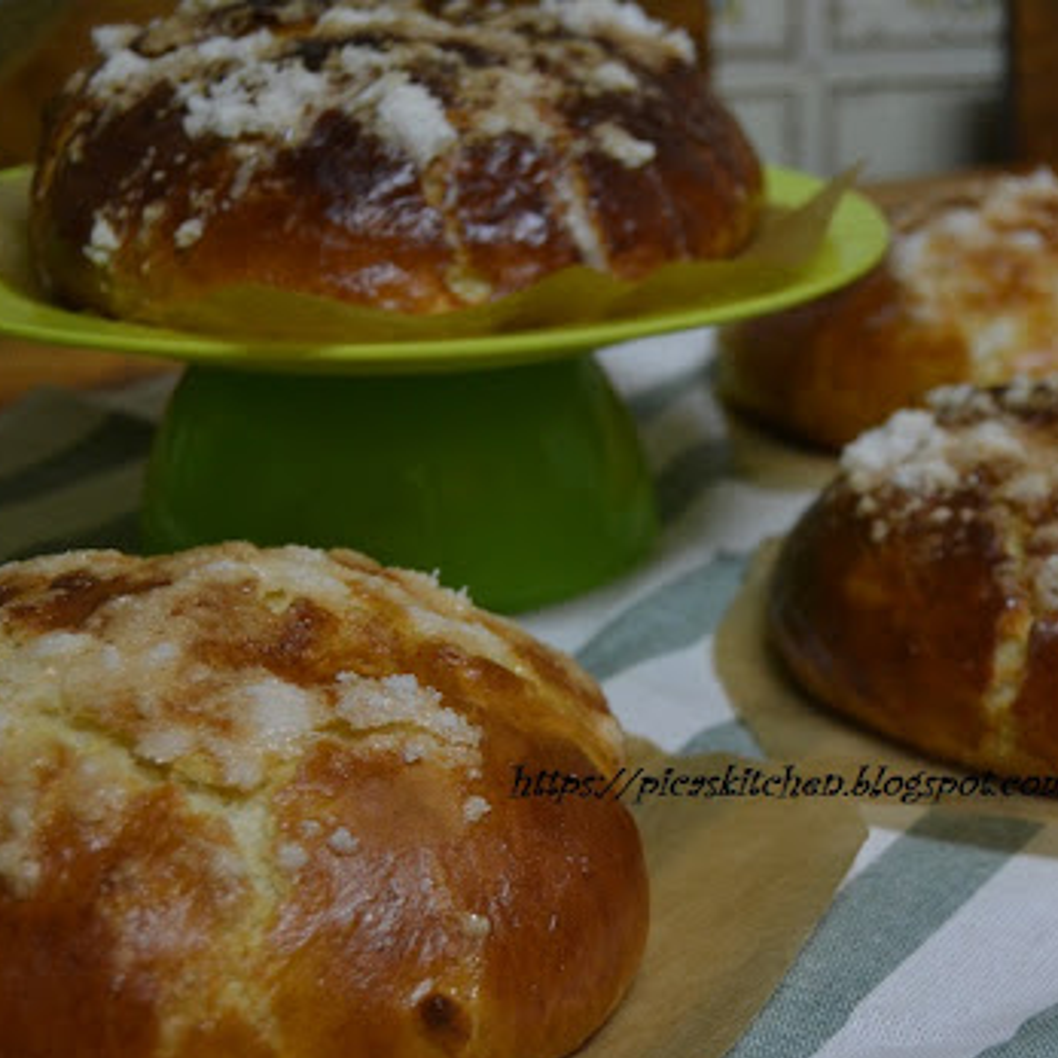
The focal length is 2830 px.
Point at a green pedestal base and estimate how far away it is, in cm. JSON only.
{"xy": [413, 474], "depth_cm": 67.6}
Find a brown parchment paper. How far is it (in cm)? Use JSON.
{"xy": [315, 315], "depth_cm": 61.9}
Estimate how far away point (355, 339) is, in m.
0.622
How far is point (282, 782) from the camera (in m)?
0.513
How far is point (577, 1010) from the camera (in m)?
0.527
